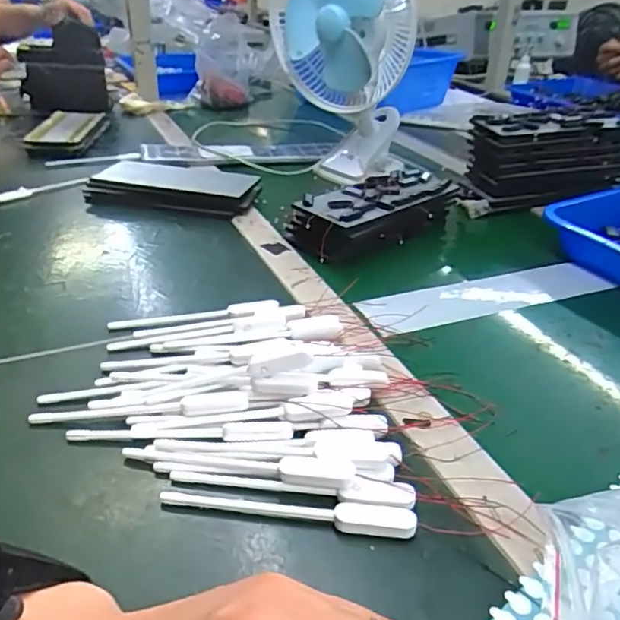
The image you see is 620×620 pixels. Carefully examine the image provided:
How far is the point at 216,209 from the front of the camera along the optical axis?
27.09 inches

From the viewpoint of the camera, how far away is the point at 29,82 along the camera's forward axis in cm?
105.2

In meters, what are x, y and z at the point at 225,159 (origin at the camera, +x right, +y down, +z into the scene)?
(-0.128, -0.228, 0.863)

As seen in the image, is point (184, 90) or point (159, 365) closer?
point (159, 365)

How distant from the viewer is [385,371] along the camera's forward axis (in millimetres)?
427

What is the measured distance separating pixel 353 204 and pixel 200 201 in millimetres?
199

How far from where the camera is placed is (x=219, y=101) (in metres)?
1.175

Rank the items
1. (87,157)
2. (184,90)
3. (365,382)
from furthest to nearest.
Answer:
(184,90) → (87,157) → (365,382)

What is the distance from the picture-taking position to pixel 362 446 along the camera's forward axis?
1.143 ft

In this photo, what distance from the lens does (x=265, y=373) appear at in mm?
384

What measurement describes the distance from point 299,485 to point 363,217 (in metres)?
0.325

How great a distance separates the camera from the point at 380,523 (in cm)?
31.7

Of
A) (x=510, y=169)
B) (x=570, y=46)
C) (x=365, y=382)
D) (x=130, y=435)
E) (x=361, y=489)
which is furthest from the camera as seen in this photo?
(x=570, y=46)

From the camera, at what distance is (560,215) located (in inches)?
24.79

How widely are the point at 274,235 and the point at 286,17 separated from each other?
31.4 centimetres

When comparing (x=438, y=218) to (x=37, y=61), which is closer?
(x=438, y=218)

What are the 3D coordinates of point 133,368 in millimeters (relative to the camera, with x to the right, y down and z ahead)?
(-132, 43, 426)

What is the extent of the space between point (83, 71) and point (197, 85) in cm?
22.6

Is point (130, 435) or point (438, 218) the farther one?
point (438, 218)

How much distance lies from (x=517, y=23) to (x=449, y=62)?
453 millimetres

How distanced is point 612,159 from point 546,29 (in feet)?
3.248

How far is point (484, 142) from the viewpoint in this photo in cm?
72.4

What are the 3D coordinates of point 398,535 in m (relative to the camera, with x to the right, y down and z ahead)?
(0.049, 0.124, 0.313)
